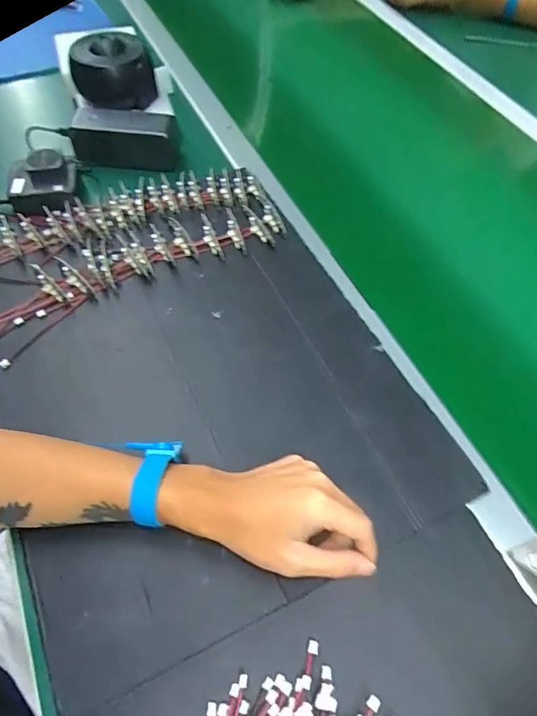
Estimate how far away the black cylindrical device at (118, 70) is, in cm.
61.3
